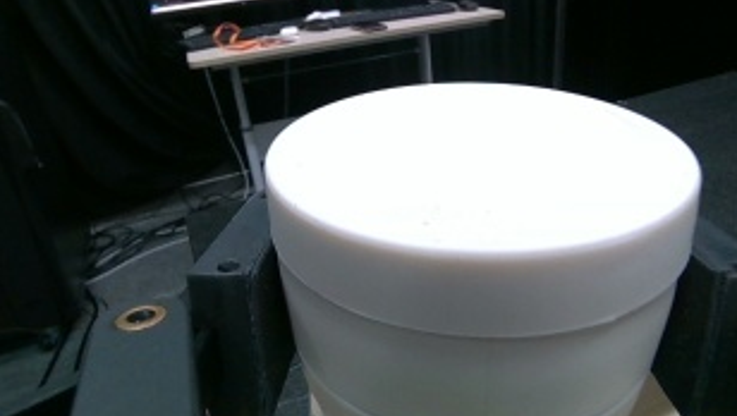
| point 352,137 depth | 8 cm. |
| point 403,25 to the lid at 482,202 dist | 162 cm. |
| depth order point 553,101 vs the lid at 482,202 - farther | Point 553,101. |
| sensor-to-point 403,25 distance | 158 cm. |
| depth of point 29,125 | 157 cm. |
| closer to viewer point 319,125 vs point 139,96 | Point 319,125. |
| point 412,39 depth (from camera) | 198 cm. |
